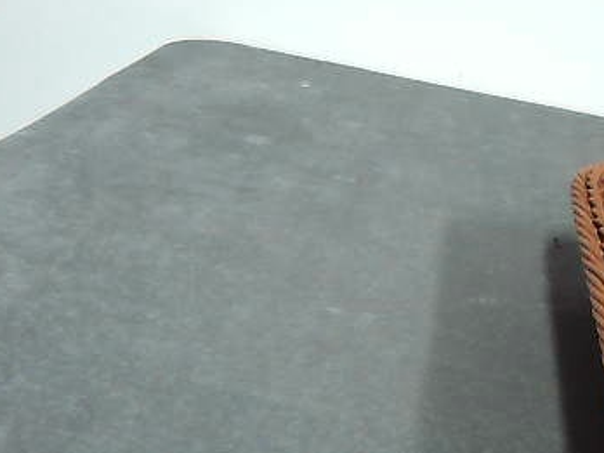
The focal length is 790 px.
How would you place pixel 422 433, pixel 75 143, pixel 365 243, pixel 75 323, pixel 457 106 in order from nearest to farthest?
1. pixel 422 433
2. pixel 75 323
3. pixel 365 243
4. pixel 75 143
5. pixel 457 106

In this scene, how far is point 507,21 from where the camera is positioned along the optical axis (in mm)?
689

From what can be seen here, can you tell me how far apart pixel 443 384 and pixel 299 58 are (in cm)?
47.7

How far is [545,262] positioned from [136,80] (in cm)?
35.8

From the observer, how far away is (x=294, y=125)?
596 millimetres

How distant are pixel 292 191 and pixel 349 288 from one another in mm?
113

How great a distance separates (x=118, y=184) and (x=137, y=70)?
22.0cm

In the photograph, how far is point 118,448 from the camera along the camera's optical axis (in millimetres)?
286

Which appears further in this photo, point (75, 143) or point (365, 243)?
point (75, 143)

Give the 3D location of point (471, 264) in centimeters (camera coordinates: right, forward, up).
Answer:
(9.5, 43.7, -2.1)

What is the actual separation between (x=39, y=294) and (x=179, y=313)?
0.063 m

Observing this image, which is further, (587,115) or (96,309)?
(587,115)

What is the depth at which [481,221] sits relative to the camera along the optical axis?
0.487 m

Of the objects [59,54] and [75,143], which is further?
[59,54]

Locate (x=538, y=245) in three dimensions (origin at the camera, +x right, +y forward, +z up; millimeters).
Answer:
(143, 466, -11)

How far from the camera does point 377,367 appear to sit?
344 mm

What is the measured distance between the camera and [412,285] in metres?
0.409

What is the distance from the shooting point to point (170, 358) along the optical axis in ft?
1.100

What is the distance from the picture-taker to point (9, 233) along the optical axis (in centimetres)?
41.4

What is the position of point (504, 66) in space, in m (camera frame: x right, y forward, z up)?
(0.181, 0.707, 0.143)

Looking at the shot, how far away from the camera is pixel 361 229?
460mm

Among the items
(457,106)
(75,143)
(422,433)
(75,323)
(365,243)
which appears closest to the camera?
(422,433)

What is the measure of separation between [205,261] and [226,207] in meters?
0.064
